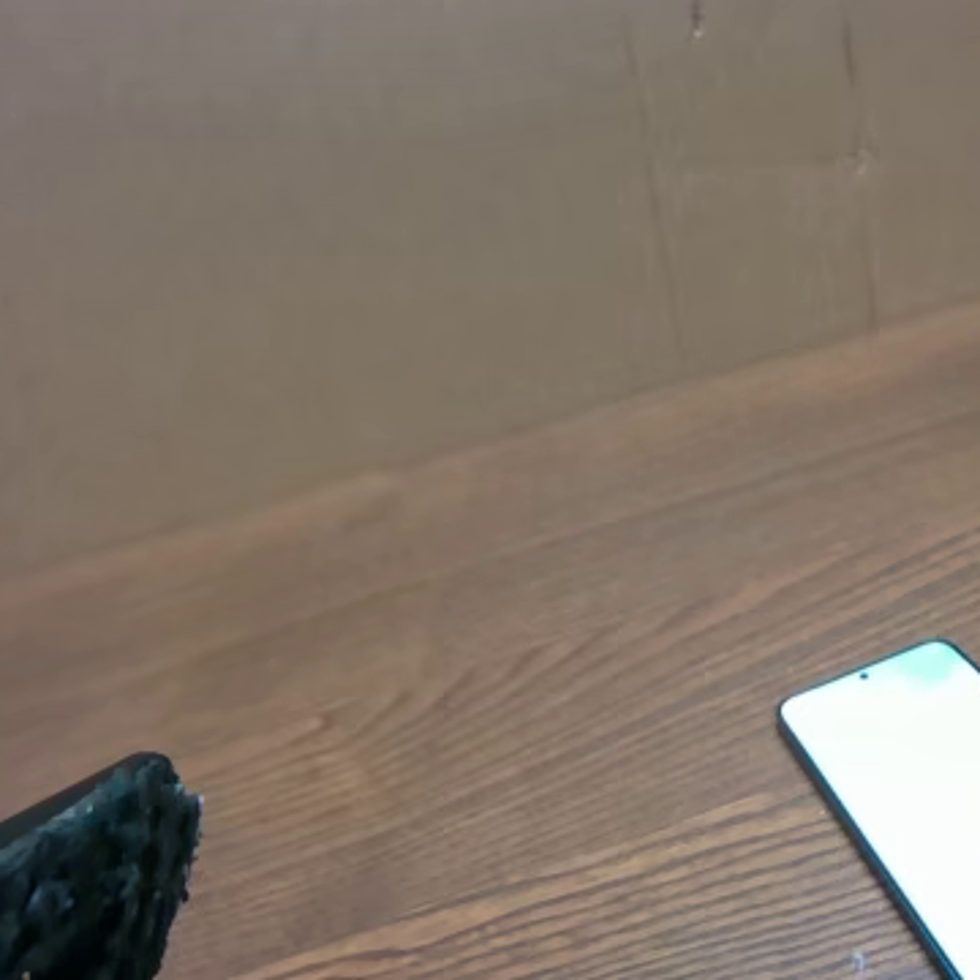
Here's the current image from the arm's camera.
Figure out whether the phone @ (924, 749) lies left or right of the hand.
Right
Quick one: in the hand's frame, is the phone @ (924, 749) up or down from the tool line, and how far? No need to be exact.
5 inches down
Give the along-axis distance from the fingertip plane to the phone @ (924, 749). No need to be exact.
About 6 inches
